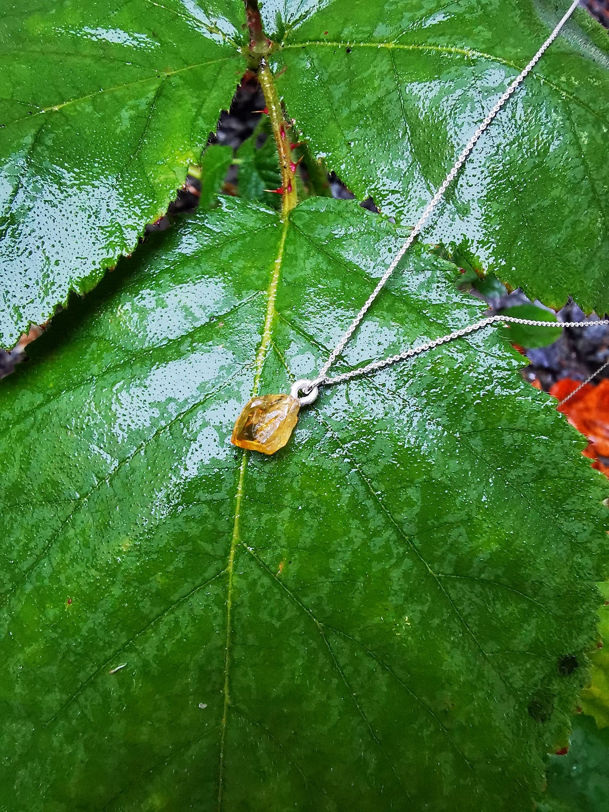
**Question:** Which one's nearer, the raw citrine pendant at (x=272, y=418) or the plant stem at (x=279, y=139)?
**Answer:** raw citrine pendant

